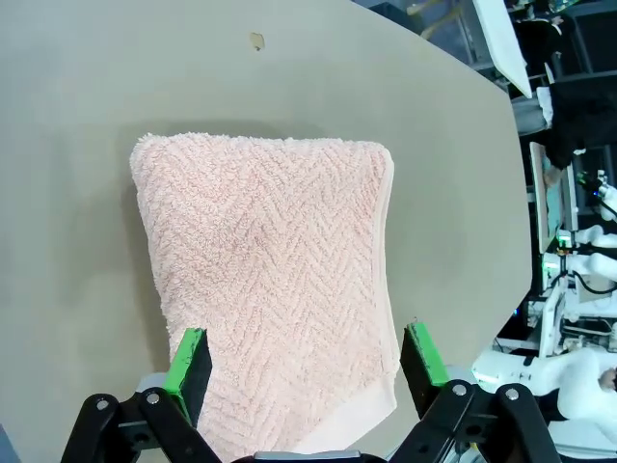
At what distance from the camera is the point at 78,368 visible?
180 millimetres

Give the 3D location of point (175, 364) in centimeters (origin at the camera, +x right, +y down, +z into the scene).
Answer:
(-4.6, 4.5, 11.1)

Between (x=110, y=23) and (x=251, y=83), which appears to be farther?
(x=251, y=83)

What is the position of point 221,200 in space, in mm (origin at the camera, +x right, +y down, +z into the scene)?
(-50, -21, 196)

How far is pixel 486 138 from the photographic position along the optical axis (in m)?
0.670

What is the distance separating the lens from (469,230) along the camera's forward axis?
0.575m

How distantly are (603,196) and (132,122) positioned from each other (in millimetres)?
2163

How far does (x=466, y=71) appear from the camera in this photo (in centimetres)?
63.1

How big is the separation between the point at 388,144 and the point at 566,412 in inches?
33.25

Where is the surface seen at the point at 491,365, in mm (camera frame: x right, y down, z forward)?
(529, 369, 865)

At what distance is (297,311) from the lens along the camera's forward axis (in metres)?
0.232

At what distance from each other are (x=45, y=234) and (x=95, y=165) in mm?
55

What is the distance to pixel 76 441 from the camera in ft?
0.232

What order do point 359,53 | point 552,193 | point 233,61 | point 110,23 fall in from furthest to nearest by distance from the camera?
point 552,193 > point 359,53 > point 233,61 > point 110,23

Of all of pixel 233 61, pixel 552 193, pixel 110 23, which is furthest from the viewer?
pixel 552 193

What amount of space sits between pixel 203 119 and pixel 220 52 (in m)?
0.063

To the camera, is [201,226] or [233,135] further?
[233,135]

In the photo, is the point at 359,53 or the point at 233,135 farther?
the point at 359,53

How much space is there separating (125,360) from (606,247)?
286.4 cm

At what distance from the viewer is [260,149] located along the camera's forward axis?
0.693 ft

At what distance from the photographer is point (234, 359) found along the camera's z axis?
201 mm

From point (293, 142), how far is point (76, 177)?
146mm

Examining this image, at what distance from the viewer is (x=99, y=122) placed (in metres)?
0.193
